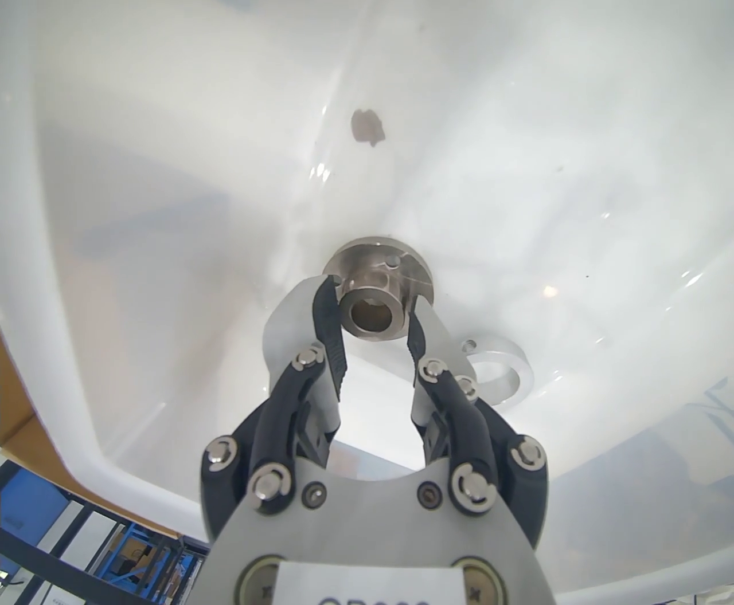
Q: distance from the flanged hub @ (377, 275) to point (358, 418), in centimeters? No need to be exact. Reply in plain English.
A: My estimate is 13 centimetres.
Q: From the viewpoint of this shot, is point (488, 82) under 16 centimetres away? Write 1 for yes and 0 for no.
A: 1
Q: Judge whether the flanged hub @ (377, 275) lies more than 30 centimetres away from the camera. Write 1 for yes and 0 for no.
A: 0
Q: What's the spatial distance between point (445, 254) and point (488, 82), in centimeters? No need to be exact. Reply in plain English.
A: I get 7 centimetres.
